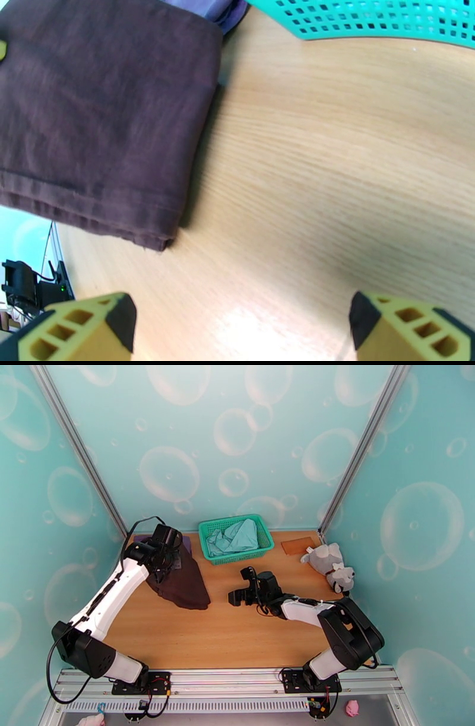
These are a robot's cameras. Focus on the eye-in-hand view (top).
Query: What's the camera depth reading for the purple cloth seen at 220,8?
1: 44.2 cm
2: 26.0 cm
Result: 2
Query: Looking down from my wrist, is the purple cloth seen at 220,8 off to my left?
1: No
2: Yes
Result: 2
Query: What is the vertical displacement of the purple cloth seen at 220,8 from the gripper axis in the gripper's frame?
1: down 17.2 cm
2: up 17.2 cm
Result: 2
